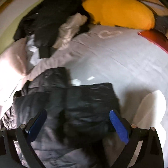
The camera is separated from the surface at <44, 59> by 49.1 centimeters.
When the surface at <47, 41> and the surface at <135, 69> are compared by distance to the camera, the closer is the surface at <135, 69>.
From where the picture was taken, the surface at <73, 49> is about 37.9 centimeters away.
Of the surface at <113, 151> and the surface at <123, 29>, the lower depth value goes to the surface at <113, 151>.
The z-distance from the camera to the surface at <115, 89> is 17.2 centimeters.
